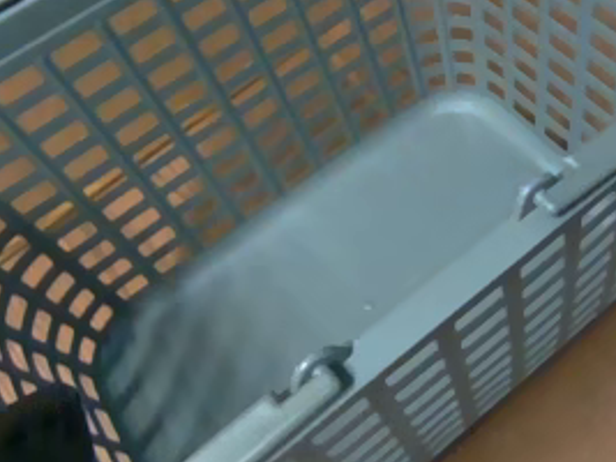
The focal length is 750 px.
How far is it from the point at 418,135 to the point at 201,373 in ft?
0.809

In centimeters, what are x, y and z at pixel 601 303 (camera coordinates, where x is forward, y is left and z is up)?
(44.2, -17.9, -4.5)

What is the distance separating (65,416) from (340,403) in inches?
5.84

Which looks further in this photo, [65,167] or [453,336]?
[65,167]

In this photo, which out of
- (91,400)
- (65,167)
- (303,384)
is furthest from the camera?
(91,400)

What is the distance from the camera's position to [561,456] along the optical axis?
0.471 meters

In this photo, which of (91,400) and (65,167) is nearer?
(65,167)

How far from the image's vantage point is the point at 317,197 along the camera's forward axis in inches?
23.66

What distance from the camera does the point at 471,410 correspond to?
0.429 m

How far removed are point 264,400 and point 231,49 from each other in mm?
280

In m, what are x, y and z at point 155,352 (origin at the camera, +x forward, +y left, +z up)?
(0.580, 0.106, -0.086)

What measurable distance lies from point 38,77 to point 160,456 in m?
0.262

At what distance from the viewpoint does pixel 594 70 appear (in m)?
0.454

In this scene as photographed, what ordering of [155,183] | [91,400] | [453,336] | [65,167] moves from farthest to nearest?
[91,400] > [155,183] > [65,167] > [453,336]

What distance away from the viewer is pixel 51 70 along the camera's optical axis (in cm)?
42.1

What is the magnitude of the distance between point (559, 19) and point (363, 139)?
0.625 ft

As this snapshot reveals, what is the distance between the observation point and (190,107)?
48.4cm

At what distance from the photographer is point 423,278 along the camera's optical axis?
21.44 inches

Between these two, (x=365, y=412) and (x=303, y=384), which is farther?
(x=365, y=412)

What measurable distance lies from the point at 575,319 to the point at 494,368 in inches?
2.88

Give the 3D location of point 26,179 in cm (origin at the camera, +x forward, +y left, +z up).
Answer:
(45.9, 15.7, 3.1)

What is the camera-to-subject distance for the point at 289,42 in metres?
0.499

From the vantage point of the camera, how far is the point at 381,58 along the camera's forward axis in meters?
0.556
